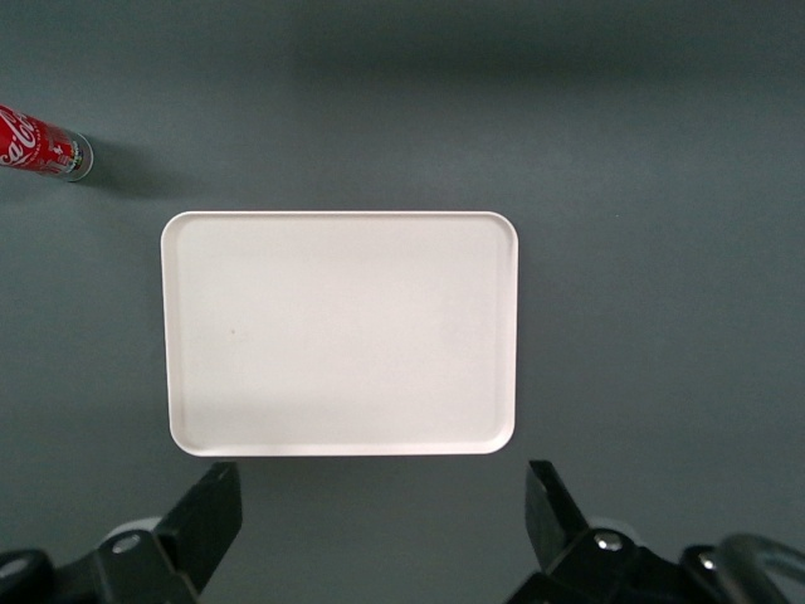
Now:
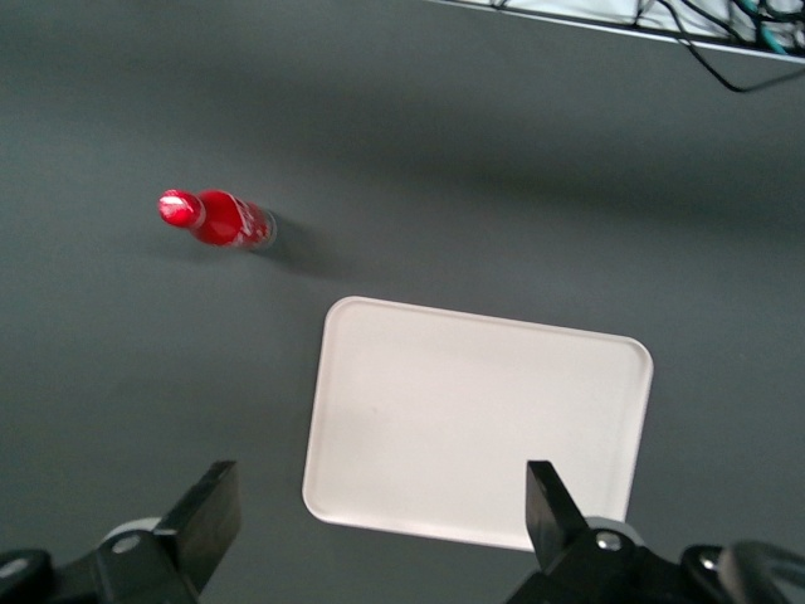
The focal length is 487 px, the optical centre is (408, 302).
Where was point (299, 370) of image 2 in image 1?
[145, 301]
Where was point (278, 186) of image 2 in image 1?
[85, 106]
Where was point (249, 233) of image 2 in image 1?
[31, 145]
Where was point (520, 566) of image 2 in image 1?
[411, 470]
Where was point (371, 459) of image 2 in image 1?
[238, 384]
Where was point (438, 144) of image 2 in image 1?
[250, 33]
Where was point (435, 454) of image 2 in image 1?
[305, 369]
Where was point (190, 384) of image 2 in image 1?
[31, 333]
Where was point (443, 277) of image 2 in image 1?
[280, 178]
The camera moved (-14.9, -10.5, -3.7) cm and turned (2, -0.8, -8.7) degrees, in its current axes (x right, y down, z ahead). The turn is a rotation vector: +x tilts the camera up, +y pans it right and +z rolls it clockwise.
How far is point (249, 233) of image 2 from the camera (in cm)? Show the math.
Same point in image 1: (31, 145)
Lens distortion: small
Without the rotation = (31, 145) rotated by (-2, 0.8, 8.7) degrees = (72, 112)
Parallax in x = 72 − 249 = -177 px
Pixels from centre = 72 − 408 = -336 px
Depth = (focal length × move right − pixels from centre × move ahead) ÷ parallax = (487 × (-14.9) − (-336) × (-3.7)) ÷ (-177) = (-7256.3 − 1243.2) ÷ (-177) = -8499.5 ÷ (-177) = 48.0 cm
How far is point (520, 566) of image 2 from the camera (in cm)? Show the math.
Same point in image 1: (411, 470)
Lens distortion: small
Without the rotation = (411, 470) rotated by (-2, 0.8, 8.7) degrees = (391, 488)
Parallax in x = 391 − 520 = -129 px
Pixels from centre = 391 − 408 = -17 px
Depth = (focal length × move right − pixels from centre × move ahead) ÷ parallax = (487 × (-14.9) − (-17) × (-3.7)) ÷ (-129) = (-7256.3 − 62.9) ÷ (-129) = -7319.2 ÷ (-129) = 56.7 cm
